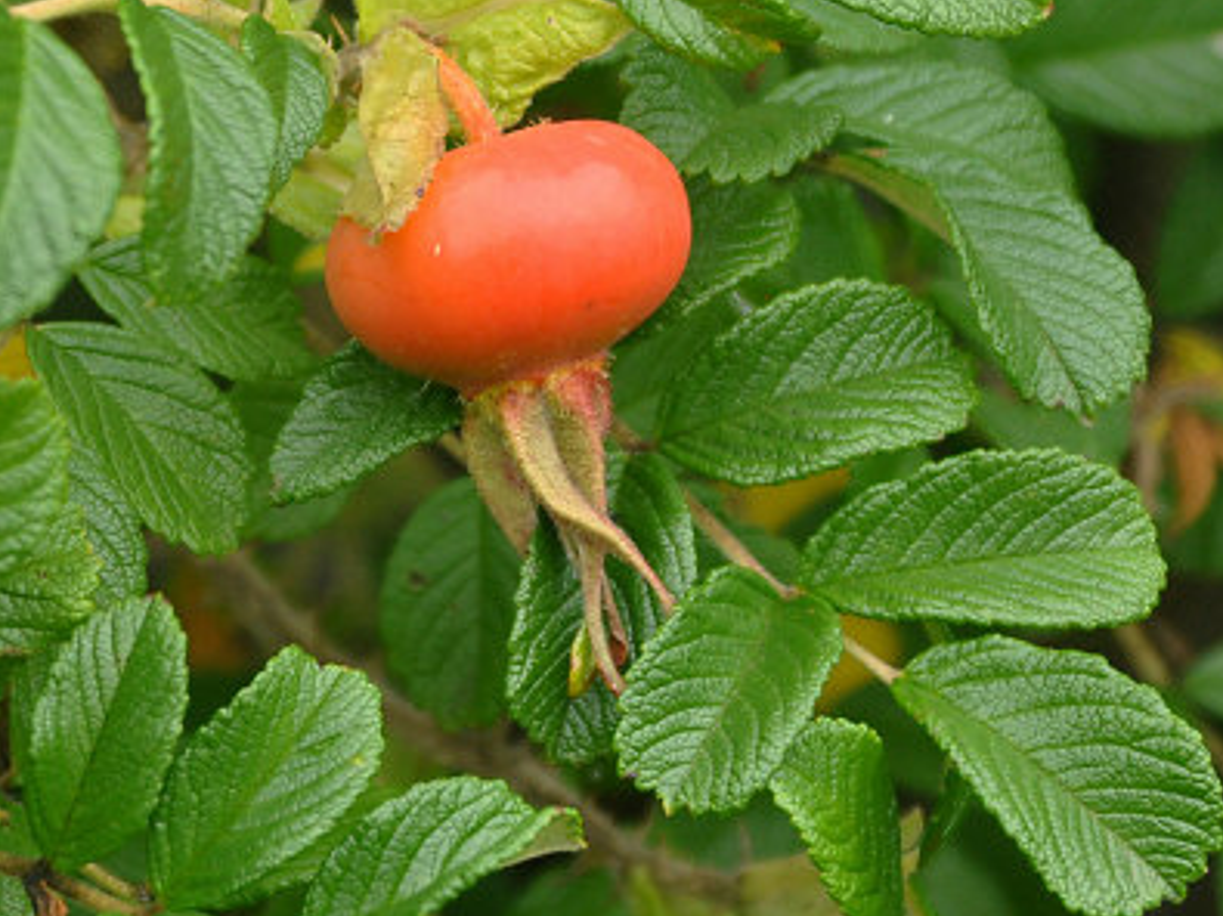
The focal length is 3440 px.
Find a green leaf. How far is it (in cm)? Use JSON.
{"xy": [992, 546], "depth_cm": 26.1}
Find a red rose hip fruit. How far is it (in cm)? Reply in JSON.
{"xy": [518, 255], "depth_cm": 24.8}
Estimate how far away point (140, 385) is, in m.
0.270
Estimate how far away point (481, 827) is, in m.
0.240
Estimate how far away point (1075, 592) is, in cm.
25.5
